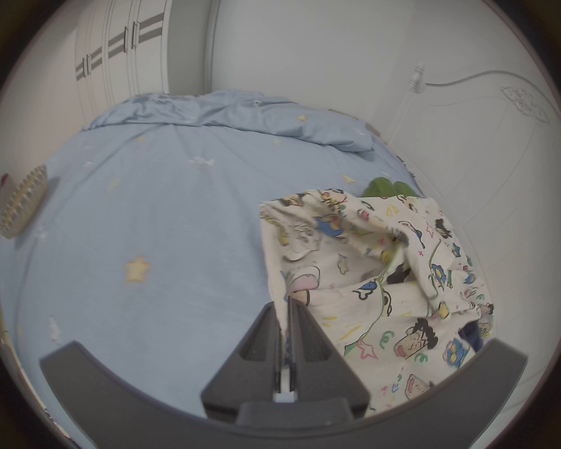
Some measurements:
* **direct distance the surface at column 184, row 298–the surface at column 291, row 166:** 31 cm
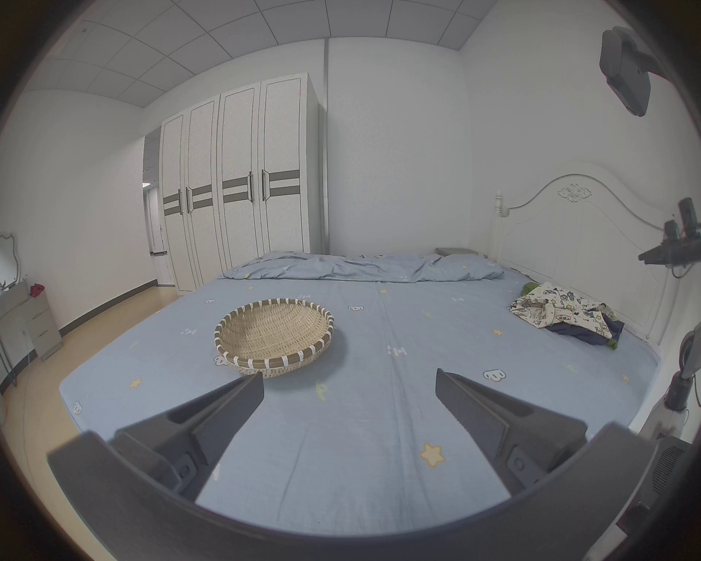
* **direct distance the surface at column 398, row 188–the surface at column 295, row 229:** 109 cm
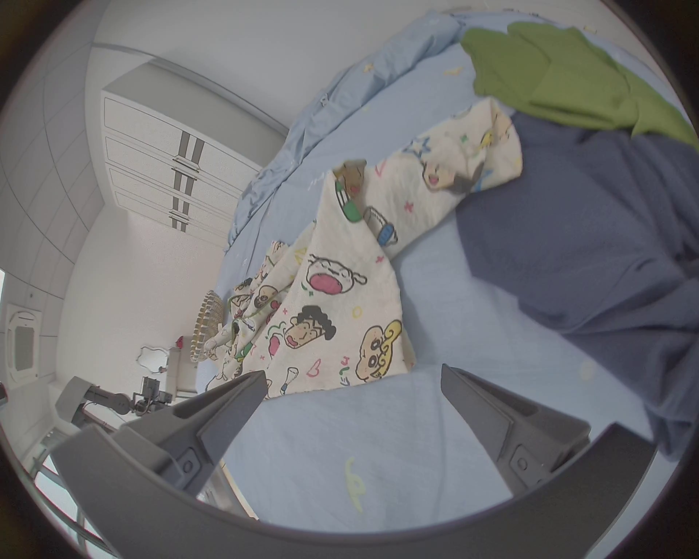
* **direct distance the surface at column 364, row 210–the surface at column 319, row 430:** 21 cm
